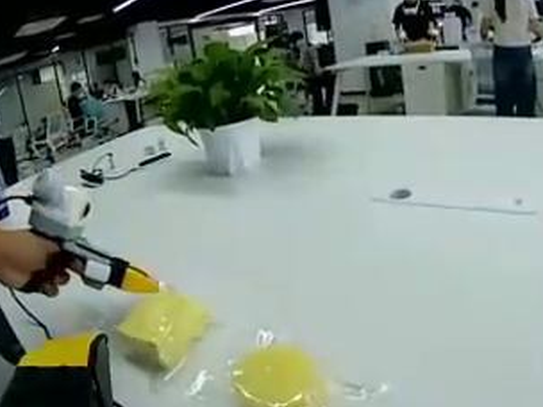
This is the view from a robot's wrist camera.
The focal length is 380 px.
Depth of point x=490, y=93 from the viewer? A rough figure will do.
About 2738 mm
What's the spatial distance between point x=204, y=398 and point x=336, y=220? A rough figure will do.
About 371 mm
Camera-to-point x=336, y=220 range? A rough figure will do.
About 613 mm
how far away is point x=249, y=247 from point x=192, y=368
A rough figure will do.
About 251 mm
